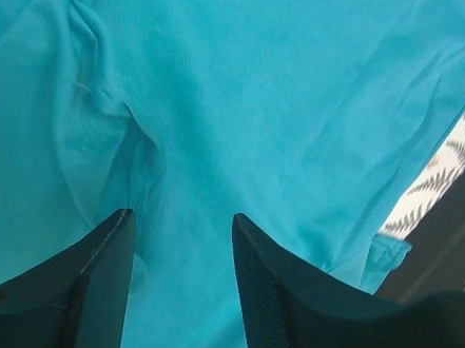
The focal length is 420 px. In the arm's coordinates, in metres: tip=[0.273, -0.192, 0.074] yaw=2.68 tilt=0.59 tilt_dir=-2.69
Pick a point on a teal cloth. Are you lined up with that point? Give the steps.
Teal cloth: at (186, 69)
Where the gripper would land: (133, 158)
Offset right in the image ≈ 0.026 m
Offset up in the image ≈ 0.042 m
Image right, in the arm's axes = (cos(yaw), sin(yaw)) = (cos(2.68), sin(2.68)) = (-0.895, 0.445)
Image up, in the arm's axes = (-sin(yaw), cos(yaw)) = (-0.445, -0.895)
Move = offset right × image right + offset up × image up = 0.026 × (-0.895, 0.445) + 0.042 × (-0.445, -0.895) = (-0.042, -0.026) m
Target = tip + move = (0.273, -0.192) + (-0.042, -0.026) = (0.231, -0.218) m
Distance to move = √((-0.042)² + (-0.026)²) = 0.049 m
Lined up (within 0.02 m)? 0.049 ≥ 0.02, so no
